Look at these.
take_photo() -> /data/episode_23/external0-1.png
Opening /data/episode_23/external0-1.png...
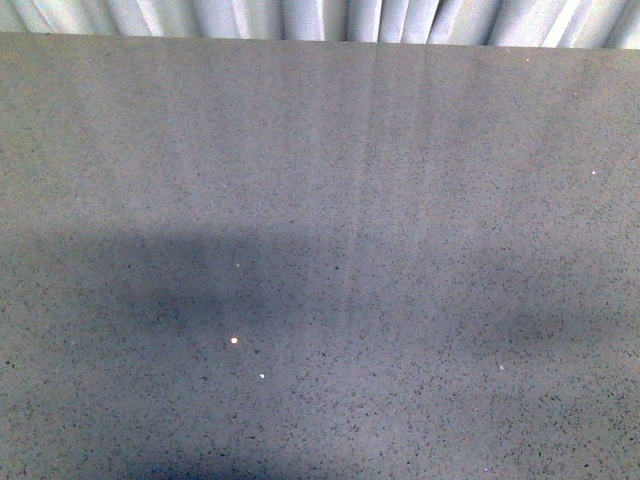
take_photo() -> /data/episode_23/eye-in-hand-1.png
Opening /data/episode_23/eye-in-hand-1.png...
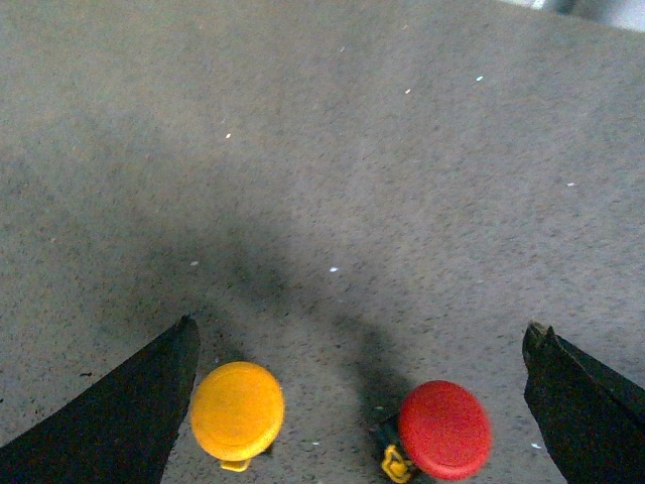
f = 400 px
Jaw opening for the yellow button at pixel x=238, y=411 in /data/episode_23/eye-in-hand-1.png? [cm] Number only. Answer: 3.9
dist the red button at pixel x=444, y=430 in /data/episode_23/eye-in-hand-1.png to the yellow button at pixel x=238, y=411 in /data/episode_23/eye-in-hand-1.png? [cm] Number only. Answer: 8.3
